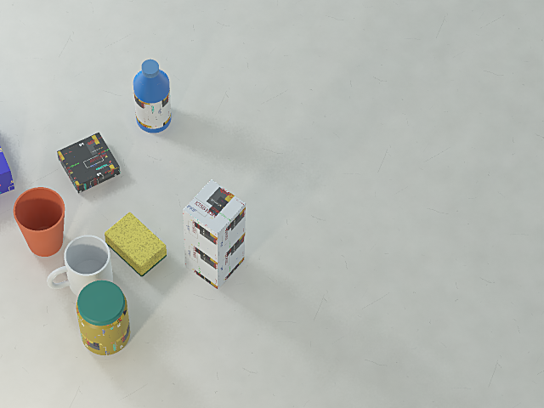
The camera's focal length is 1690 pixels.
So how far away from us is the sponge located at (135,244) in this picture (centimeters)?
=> 285 cm
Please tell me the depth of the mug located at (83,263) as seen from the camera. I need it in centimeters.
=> 287 cm
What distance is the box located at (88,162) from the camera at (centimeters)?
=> 294 cm
